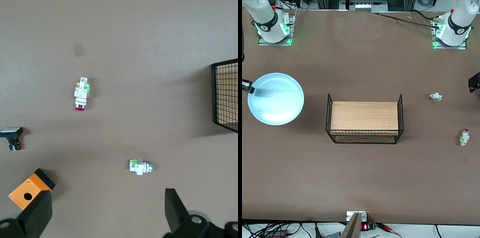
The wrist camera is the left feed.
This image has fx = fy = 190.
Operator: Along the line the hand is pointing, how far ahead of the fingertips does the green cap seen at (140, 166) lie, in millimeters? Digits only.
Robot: 344
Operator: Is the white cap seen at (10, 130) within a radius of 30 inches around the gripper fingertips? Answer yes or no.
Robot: Yes.
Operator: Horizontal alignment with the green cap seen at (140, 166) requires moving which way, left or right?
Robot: right
